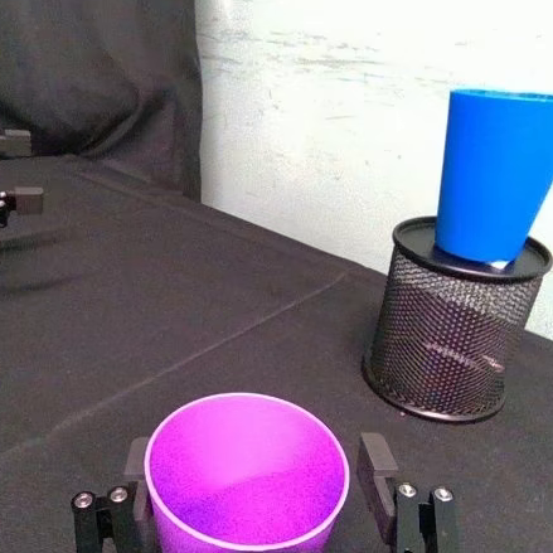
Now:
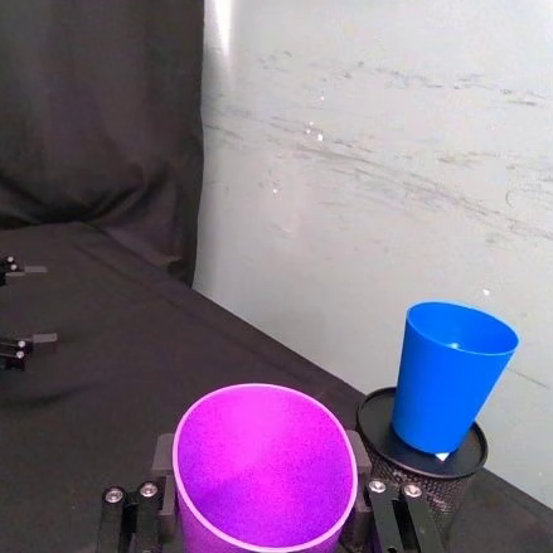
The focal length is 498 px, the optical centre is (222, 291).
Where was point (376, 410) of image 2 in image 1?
[415, 236]
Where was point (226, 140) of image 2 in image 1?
[222, 68]
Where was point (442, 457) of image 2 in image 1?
[499, 266]
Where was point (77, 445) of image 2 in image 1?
[72, 322]
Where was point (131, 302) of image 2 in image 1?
[129, 212]
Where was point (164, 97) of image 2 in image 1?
[155, 10]
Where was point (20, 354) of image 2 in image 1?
[1, 203]
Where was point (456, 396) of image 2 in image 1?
[518, 170]
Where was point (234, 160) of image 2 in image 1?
[233, 88]
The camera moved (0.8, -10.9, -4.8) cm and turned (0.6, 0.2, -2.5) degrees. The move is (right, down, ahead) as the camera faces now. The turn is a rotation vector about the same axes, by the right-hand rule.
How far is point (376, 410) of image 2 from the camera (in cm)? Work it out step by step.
Match in image 1: (415, 236)
Lens distortion: small
Corrected for the turn = (415, 236) rotated by (-0.6, -0.2, 2.5) degrees = (415, 250)
Parallax in y = 250 − 410 = -160 px
Pixels from centre = 250 − 291 = -41 px
Depth = (focal length × move down − pixels from centre × move ahead) / parallax = (498 × (-10.9) − (-41) × (-4.8)) / (-160) = (-5428.2 − 196.8) / (-160) = -5625 / (-160) = 35.2 cm
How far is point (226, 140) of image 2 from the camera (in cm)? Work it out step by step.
Match in image 1: (222, 68)
Lens distortion: small
Corrected for the turn = (222, 68) rotated by (-0.6, -0.2, 2.5) degrees = (230, 74)
Parallax in y = 74 − 140 = -66 px
Pixels from centre = 74 − 291 = -217 px
Depth = (focal length × move down − pixels from centre × move ahead) / parallax = (498 × (-10.9) − (-217) × (-4.8)) / (-66) = (-5428.2 − 1041.6) / (-66) = -6469.8 / (-66) = 98.0 cm
